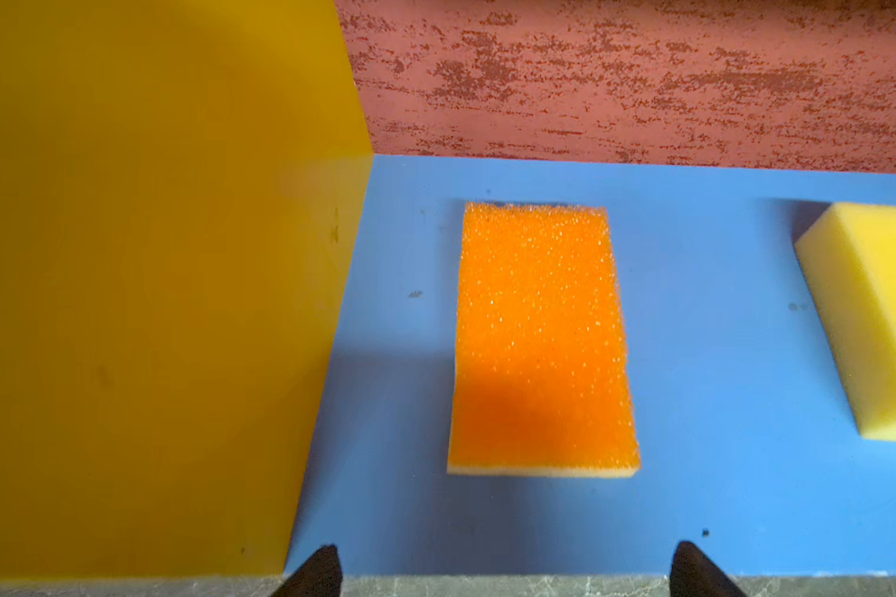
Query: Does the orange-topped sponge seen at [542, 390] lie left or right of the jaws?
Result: I'm going with right.
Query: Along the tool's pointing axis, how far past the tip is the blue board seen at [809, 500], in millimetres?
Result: 49 millimetres more.
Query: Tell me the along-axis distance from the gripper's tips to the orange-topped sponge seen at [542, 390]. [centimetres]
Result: I'd say 6.6 centimetres.
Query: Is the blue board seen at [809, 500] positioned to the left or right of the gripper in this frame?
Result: I'd say right.
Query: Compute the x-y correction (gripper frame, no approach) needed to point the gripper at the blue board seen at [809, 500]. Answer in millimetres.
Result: Move 120 millimetres to the right and 34 millimetres down.
